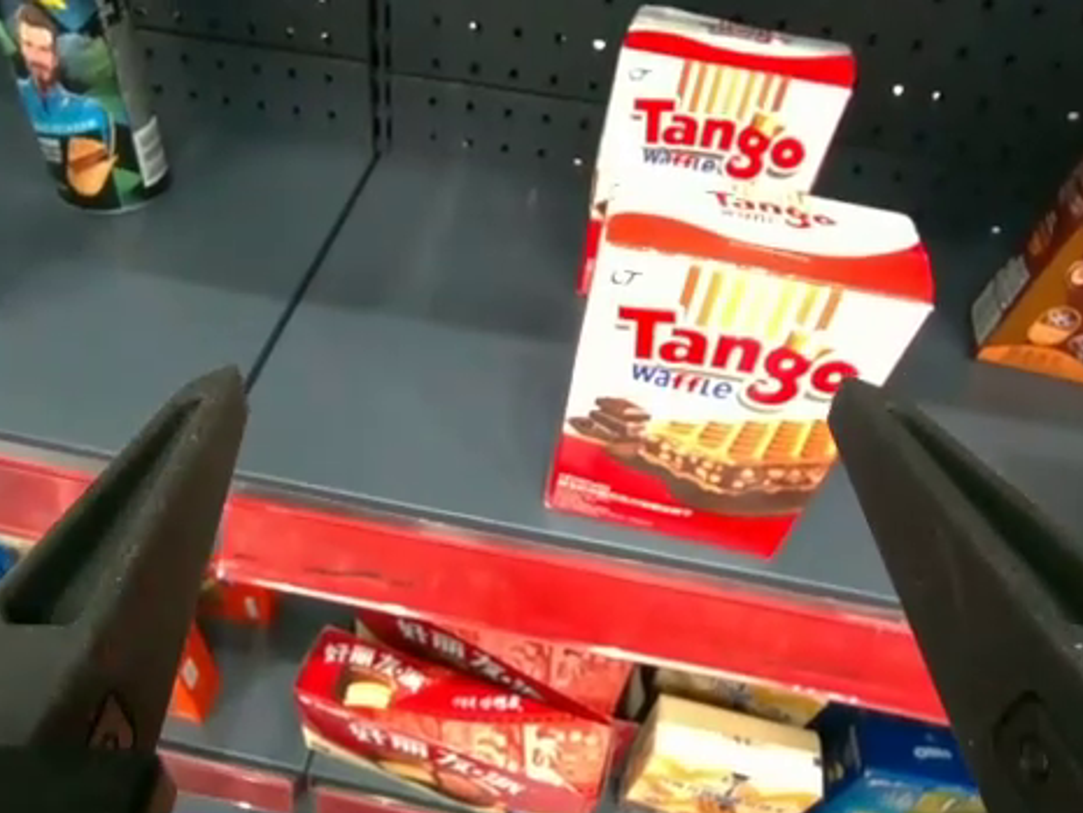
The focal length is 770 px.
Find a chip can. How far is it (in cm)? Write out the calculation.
Pixel: (66, 38)
Edge pixels: (26, 113), (141, 83)
Span in the image = sqrt((141 - 26)^2 + (113 - 83)^2) = 119 px
Real span ≈ 6.2 cm
Depth = focal length * real span / span in the image = 770 * 6.2 / 119 = 40.1 cm
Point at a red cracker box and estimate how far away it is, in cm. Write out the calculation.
Pixel: (455, 734)
Edge pixels: (299, 682), (601, 789)
Span in the image = sqrt((601 - 299)^2 + (789 - 682)^2) = 320 px
Real span ≈ 24.7 cm
Depth = focal length * real span / span in the image = 770 * 24.7 / 320 = 59.4 cm
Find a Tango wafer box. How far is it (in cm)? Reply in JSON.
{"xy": [760, 301], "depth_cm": 23.4}
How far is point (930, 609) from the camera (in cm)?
9.7
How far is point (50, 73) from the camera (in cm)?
39.0
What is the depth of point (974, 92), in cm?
45.6
